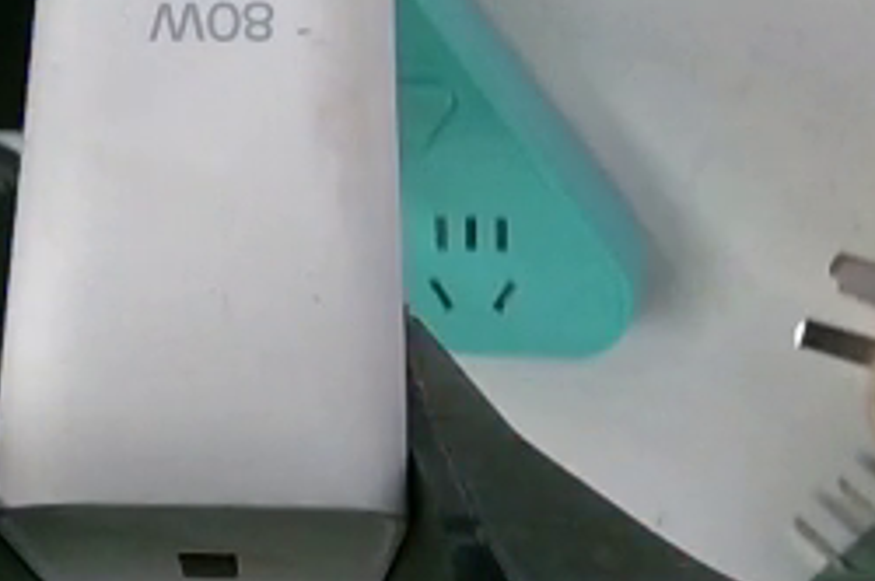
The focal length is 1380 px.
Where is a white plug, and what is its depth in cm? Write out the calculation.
Pixel: (197, 428)
Edge pixels: (15, 239), (400, 239)
Size in pixels = 400 - 15 = 385 px
True size ≈ 3.0 cm
Depth = focal length · true size / size in pixels = 1380 · 3.0 / 385 = 10.8 cm
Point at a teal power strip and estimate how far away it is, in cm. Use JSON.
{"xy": [526, 250], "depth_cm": 28.9}
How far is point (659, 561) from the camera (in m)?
0.082
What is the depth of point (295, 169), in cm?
10.6
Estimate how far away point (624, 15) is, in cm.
30.9
